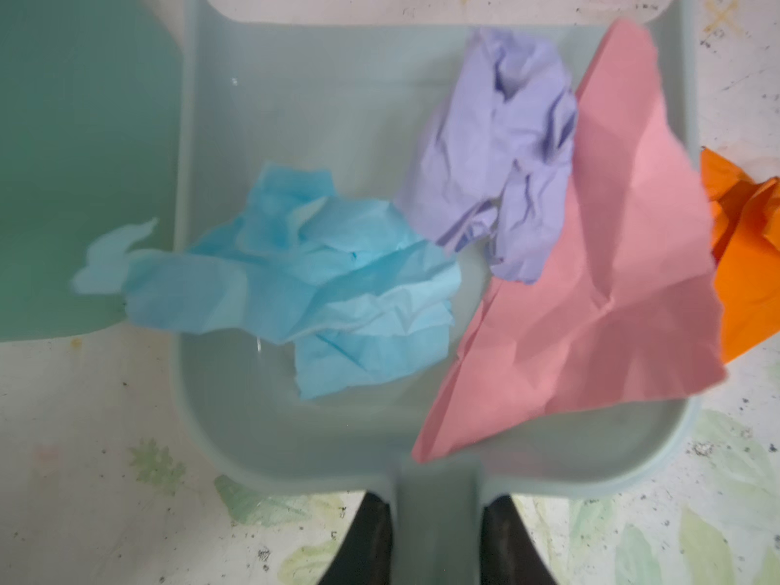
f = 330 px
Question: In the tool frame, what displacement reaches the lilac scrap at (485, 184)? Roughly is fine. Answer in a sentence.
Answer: Measured from the fingertips in the gripper frame, the lilac scrap at (485, 184) lies 1 cm to the right, 7 cm up and 1 cm forward.

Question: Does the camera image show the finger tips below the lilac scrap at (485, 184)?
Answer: Yes.

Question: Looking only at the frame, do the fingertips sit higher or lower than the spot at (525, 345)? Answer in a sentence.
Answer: The fingertips are lower in the frame.

